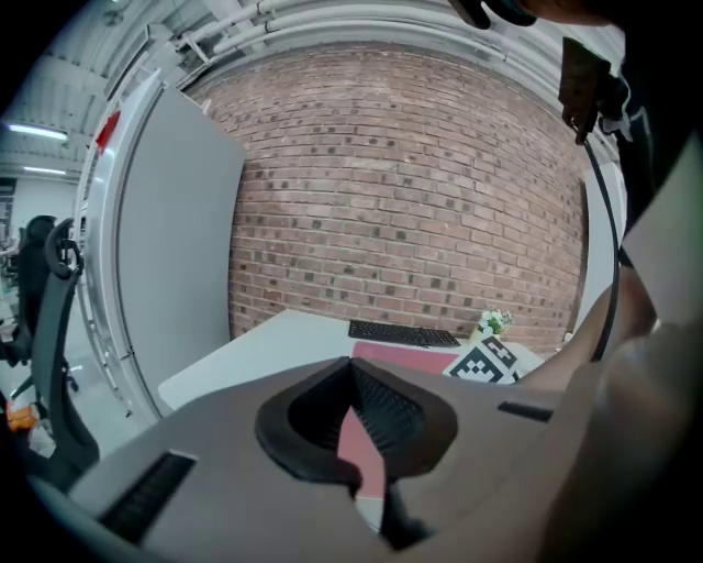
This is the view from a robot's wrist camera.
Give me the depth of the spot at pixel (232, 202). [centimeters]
~63.3 cm
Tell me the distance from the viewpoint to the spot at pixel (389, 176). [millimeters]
~632 mm
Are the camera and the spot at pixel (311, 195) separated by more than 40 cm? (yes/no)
yes
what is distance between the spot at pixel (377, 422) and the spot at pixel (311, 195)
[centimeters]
~77.9 cm
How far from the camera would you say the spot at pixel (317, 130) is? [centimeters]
~62.8 cm
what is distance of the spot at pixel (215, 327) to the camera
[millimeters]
~650 mm
